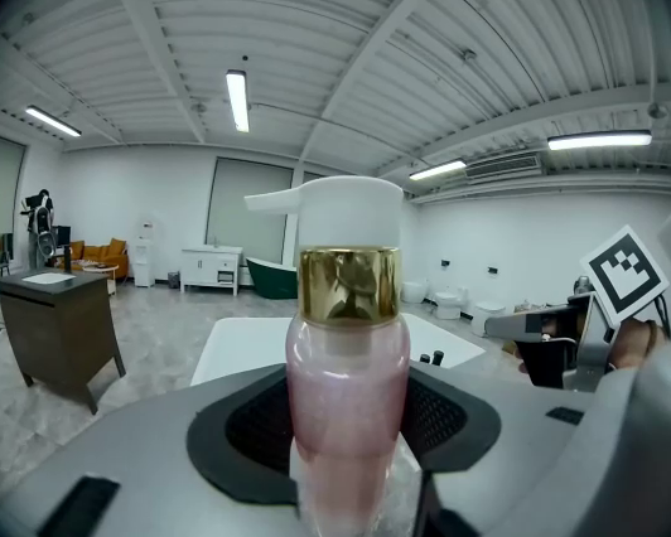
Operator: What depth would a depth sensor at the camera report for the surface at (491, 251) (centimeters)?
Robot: 291 cm
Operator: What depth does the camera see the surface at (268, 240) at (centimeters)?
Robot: 379 cm
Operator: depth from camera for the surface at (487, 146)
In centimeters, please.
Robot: 207 cm
